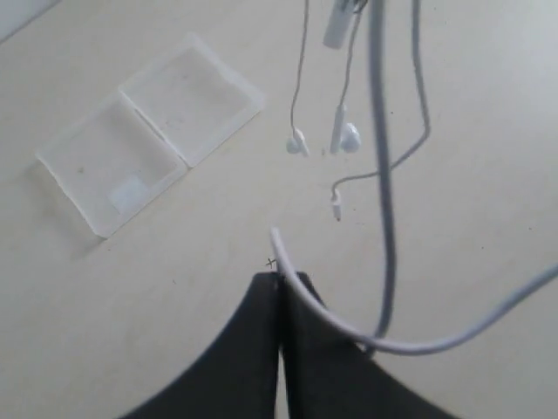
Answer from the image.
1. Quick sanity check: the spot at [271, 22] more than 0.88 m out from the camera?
no
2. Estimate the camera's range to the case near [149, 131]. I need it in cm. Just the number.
40.4
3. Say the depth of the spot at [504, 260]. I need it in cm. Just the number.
33.1
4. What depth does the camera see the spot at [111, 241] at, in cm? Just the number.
36.6
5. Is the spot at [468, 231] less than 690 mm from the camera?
yes
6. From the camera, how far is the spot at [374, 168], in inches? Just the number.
14.6
